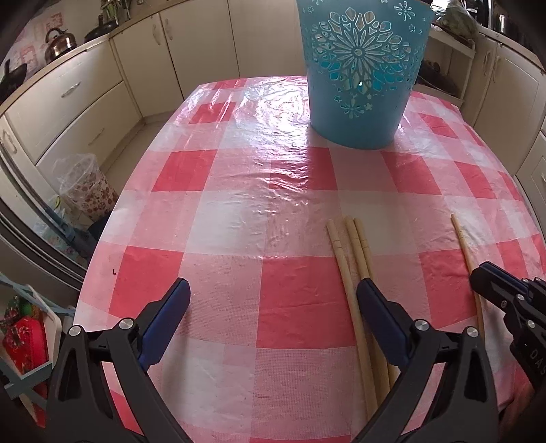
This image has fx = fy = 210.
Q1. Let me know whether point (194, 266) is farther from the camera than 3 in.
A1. Yes

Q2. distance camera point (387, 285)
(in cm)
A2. 11.3 cm

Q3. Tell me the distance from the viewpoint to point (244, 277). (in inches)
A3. 4.9 in

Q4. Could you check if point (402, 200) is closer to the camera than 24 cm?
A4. Yes

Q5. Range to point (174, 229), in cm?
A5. 14.7 cm

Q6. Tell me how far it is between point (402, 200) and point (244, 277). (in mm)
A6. 137 mm

